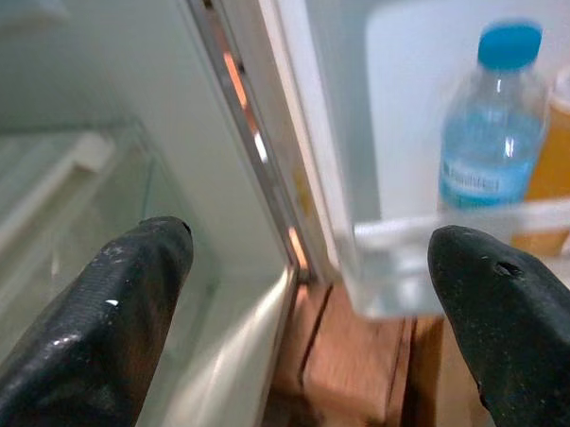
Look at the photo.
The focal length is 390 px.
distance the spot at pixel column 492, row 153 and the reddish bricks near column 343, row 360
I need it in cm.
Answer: 27.2 cm
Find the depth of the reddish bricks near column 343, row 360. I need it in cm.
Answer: 42.0 cm
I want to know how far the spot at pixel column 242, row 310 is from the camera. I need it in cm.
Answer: 42.6 cm
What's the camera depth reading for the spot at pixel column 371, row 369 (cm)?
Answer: 40.9 cm
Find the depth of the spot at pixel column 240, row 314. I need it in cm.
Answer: 42.4 cm
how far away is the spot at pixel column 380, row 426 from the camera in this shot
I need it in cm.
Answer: 45.4 cm
